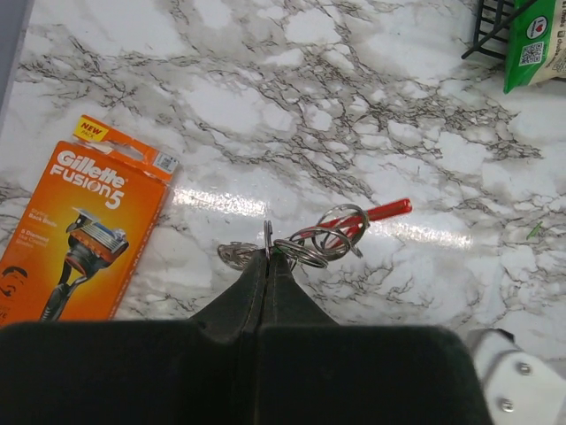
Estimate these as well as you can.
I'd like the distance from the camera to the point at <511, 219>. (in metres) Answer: 0.377 metres.
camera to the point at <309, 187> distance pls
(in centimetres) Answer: 35.1 centimetres.
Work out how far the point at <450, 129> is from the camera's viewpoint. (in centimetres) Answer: 37.4 centimetres.
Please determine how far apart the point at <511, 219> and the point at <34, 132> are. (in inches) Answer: 19.4 inches.
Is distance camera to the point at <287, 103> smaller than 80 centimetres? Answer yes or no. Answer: Yes.
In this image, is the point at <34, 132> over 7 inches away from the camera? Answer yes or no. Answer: Yes.
